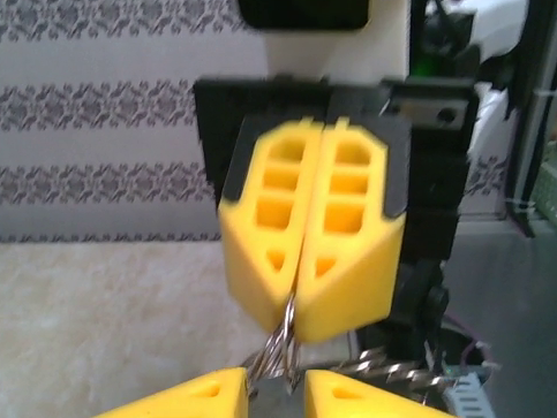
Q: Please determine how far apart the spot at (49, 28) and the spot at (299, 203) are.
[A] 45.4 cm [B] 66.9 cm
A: B
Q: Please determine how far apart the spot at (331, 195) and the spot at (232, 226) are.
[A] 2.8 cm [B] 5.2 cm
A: A
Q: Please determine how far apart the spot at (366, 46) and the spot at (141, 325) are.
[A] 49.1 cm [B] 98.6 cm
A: A
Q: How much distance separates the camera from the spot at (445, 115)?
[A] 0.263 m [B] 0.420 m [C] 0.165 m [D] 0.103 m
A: C
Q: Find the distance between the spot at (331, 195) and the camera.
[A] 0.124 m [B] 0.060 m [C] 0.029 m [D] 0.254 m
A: A
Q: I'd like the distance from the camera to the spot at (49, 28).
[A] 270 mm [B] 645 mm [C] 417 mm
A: B
